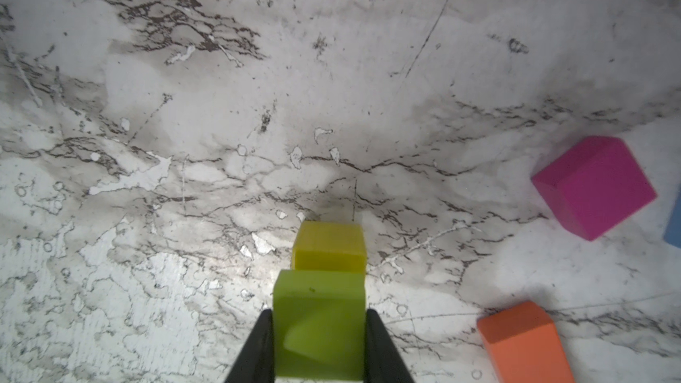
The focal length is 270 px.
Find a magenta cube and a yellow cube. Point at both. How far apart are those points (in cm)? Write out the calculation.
Magenta cube: pixel (593, 186), depth: about 11.1 cm
Yellow cube: pixel (328, 248), depth: about 10.6 cm
Gap in the image plane: about 11.2 cm
Depth gap = 11.1 - 10.6 = 0.5 cm
Straight-line distance = sqrt(gap in the image plane^2 + depth gap^2) = sqrt(11.2^2 + 0.5^2) = 11.2 cm
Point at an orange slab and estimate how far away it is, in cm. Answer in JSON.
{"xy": [518, 332], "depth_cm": 12.3}
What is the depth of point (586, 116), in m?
0.120
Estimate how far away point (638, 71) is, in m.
0.115
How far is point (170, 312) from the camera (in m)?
0.149
